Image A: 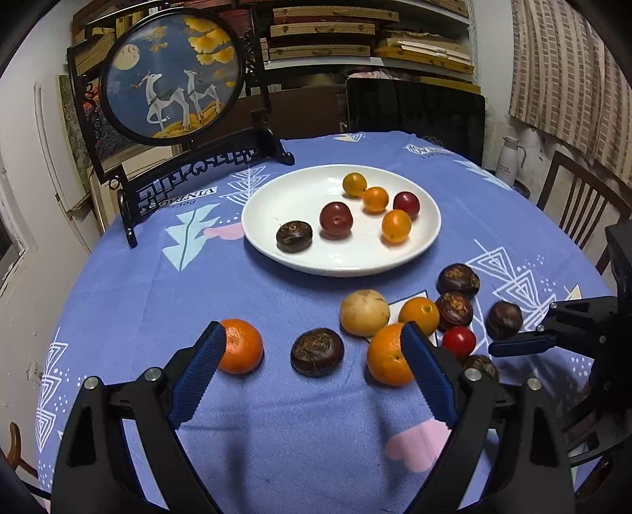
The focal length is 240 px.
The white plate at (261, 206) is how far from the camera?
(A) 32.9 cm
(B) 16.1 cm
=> A
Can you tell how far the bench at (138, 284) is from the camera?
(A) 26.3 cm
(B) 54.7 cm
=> A
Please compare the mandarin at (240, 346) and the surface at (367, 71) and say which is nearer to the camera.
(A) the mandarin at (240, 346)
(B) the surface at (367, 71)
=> A
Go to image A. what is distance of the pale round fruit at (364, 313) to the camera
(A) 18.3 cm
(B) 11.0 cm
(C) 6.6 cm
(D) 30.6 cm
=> A
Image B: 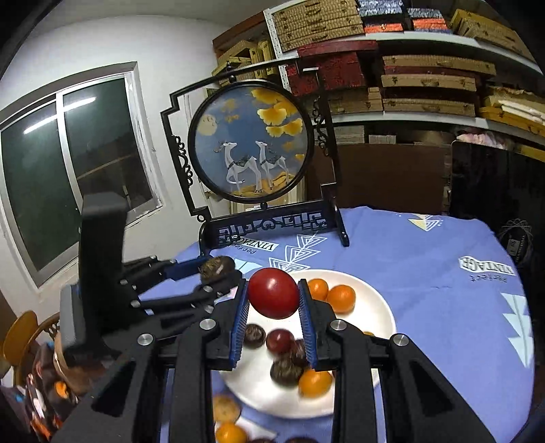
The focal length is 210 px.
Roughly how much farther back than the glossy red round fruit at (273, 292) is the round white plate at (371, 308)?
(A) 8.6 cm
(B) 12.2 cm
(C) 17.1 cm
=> C
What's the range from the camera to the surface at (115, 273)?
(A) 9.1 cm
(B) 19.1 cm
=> A
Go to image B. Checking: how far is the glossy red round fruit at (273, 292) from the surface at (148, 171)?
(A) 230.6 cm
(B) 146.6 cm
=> B
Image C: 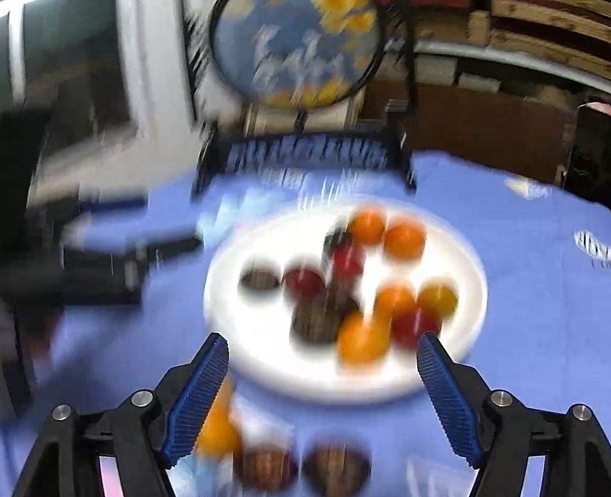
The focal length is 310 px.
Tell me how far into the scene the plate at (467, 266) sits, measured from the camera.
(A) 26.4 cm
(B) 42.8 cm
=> A
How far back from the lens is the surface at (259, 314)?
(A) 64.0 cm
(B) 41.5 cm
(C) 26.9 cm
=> C
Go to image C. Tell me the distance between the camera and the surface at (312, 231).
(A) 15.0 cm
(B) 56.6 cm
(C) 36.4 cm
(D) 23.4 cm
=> C
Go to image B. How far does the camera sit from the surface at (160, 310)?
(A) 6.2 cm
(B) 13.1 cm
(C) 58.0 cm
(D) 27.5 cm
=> B
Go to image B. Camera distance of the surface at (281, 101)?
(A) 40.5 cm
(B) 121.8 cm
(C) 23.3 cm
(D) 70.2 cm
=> A
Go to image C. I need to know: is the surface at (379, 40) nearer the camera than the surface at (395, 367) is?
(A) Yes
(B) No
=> B
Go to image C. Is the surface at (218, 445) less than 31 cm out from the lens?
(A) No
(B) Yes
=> B
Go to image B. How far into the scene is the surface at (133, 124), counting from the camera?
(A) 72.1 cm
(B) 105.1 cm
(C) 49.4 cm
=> B
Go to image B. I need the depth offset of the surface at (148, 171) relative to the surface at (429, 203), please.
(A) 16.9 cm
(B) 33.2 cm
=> B
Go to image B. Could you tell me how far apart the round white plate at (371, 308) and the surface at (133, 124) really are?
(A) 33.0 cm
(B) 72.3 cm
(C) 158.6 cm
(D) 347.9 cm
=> C
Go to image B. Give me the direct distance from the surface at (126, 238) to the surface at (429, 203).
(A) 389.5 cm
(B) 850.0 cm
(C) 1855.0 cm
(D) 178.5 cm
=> D
